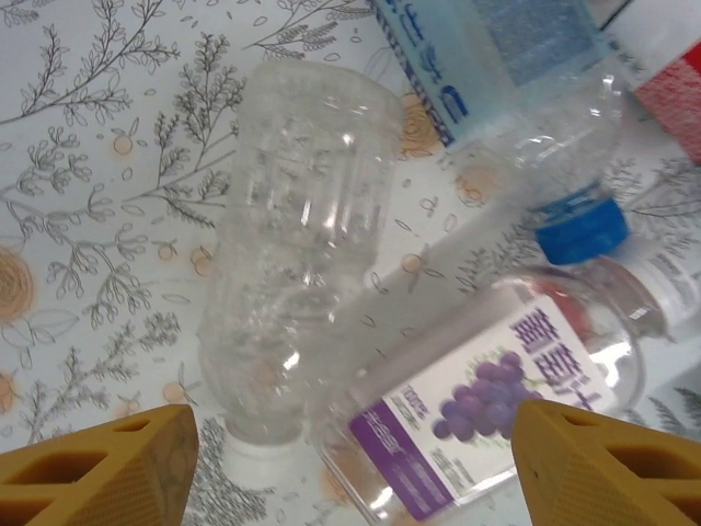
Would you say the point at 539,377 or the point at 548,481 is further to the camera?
the point at 539,377

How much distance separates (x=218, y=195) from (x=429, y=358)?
0.402 ft

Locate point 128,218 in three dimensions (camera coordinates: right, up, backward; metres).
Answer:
(-0.106, 0.022, -0.209)

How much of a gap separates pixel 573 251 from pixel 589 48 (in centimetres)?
7.2

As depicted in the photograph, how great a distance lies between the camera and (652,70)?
0.15 m

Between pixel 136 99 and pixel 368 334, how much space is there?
158mm

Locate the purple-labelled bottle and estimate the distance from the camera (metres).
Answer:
(493, 406), 0.168 metres

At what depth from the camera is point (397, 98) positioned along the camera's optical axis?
0.19 meters

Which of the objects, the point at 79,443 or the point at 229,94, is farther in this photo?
the point at 229,94

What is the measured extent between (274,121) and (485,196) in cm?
10.1

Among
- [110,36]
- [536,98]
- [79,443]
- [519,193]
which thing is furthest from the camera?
[110,36]

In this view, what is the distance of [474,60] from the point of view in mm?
145

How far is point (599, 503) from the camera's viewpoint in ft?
0.21

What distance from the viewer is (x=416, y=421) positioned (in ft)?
0.56

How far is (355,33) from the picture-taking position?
196 millimetres

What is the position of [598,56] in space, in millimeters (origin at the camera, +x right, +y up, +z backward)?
(87, 71, -147)

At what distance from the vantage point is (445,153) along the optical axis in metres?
0.20

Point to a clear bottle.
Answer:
(296, 252)

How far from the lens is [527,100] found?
0.482ft
